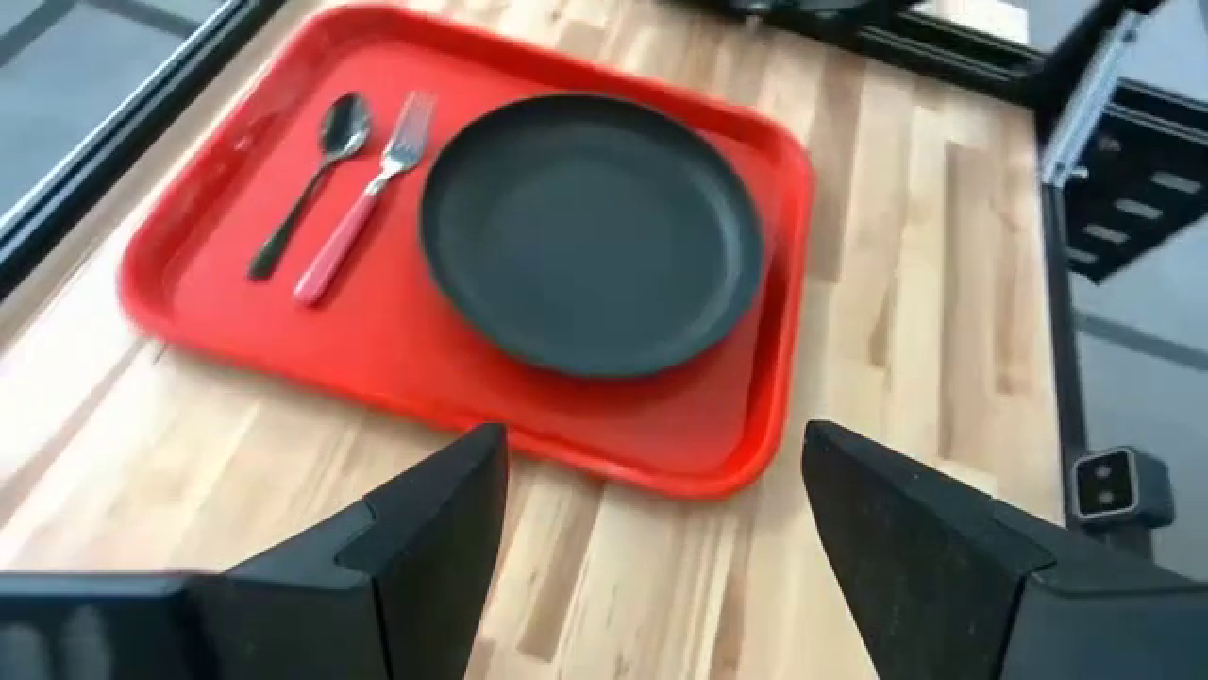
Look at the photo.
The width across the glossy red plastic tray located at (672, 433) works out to 460 mm.
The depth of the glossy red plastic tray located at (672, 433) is 421 mm.
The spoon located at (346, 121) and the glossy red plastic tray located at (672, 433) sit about 352 mm from each other.
